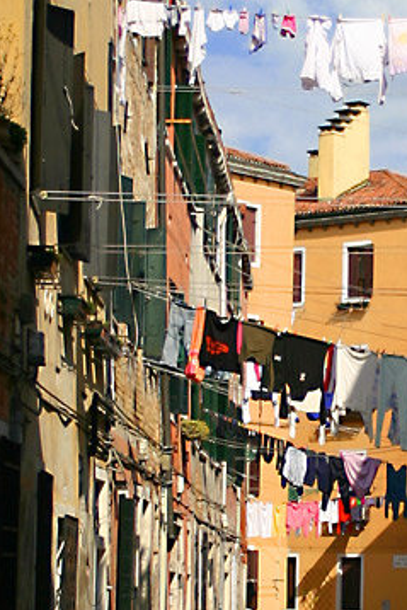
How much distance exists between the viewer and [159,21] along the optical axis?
2261cm

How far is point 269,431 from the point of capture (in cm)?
5973

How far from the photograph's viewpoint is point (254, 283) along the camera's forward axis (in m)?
59.6

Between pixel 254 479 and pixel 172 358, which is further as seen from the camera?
pixel 254 479

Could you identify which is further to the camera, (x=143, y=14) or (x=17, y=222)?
(x=143, y=14)

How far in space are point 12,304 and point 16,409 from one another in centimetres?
75

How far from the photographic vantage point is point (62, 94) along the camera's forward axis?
14.9m

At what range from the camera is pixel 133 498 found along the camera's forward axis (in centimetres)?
2351

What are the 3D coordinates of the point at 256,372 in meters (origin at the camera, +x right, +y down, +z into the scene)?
(1.24, 1.58, 46.19)

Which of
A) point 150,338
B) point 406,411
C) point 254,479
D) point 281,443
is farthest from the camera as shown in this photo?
point 254,479

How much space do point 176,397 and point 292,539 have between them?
31.7 metres

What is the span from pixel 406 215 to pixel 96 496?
4101cm

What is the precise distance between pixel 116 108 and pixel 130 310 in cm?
238

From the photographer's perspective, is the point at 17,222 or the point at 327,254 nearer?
the point at 17,222

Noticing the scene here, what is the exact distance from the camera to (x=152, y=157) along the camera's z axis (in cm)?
2679

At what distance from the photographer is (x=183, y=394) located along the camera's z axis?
102ft

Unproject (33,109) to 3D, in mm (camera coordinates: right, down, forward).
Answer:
(-1299, -1486, 14918)

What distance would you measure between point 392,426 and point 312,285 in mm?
35131

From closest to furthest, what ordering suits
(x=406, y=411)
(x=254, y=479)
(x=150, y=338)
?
(x=150, y=338)
(x=406, y=411)
(x=254, y=479)

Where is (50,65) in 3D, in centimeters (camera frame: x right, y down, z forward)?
(-116, -181, 1482)

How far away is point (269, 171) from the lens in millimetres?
58023

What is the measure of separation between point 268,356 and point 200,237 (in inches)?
383

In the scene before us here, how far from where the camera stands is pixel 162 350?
22.7 m
